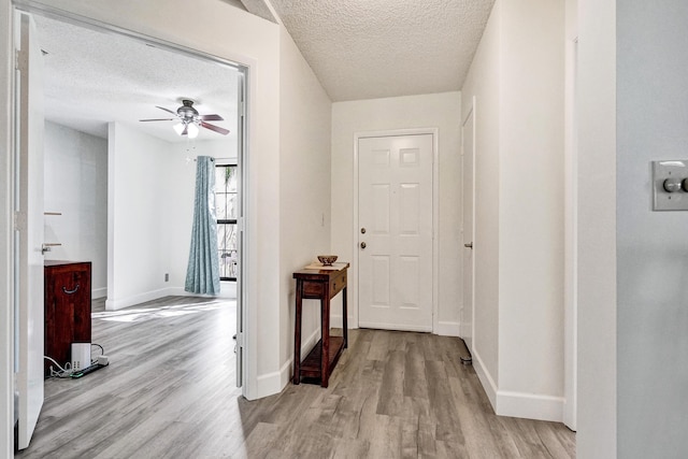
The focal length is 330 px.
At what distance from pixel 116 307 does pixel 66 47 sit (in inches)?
129

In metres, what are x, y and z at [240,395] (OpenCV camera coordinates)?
(-0.68, 1.08, 2.17)

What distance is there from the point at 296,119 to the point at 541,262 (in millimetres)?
1941

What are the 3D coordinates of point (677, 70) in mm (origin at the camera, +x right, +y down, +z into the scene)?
(830, -396, 829)

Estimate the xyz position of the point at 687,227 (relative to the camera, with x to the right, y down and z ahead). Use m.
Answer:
(0.84, -0.01, 0.82)

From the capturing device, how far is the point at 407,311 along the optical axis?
352cm

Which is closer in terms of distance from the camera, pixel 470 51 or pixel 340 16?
pixel 340 16

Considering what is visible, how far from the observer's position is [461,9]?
7.02 feet

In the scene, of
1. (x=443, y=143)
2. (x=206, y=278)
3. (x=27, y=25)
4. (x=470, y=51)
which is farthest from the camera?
(x=206, y=278)

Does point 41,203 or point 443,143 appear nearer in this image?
point 41,203

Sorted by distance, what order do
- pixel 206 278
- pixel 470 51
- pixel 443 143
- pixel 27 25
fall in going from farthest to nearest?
pixel 206 278 > pixel 443 143 > pixel 470 51 > pixel 27 25

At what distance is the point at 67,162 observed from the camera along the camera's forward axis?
4.70 m

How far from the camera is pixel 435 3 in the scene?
6.86ft

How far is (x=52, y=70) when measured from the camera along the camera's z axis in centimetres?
304

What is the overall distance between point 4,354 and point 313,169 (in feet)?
7.35

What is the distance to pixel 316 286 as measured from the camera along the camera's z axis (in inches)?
93.8

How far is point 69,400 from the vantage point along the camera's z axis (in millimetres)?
2094

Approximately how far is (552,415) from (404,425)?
2.73ft

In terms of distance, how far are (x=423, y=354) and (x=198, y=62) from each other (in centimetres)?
322

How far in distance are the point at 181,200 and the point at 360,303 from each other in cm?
371

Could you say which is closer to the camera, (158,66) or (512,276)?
(512,276)

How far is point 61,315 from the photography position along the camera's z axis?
2.53 m

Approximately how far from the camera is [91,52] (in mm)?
2742
